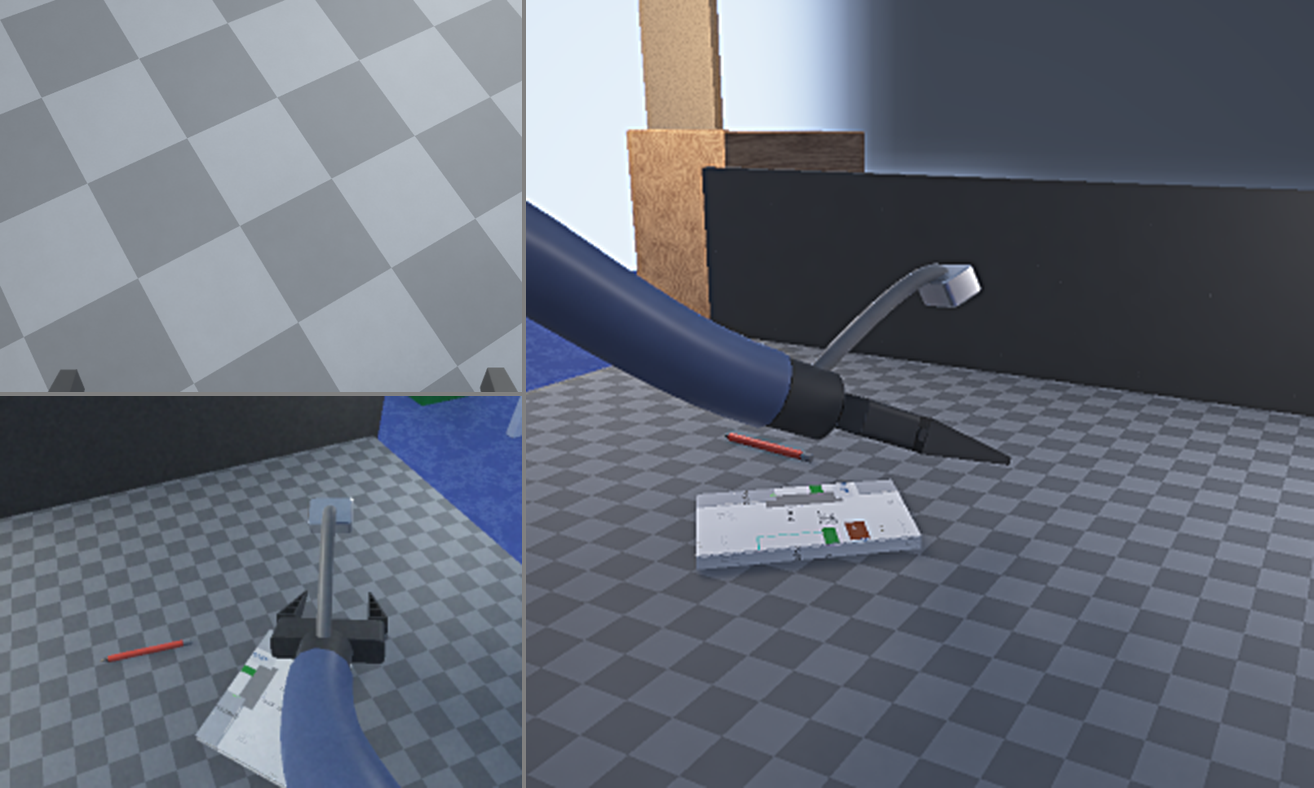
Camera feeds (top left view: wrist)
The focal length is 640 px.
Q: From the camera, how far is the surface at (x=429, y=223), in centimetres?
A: 20.5 cm
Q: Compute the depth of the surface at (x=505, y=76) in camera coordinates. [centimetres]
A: 23.2 cm
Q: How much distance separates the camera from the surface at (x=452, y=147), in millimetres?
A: 218 mm
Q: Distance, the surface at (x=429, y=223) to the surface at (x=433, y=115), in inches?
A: 1.6 in
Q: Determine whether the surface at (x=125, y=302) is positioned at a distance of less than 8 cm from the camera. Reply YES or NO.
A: NO
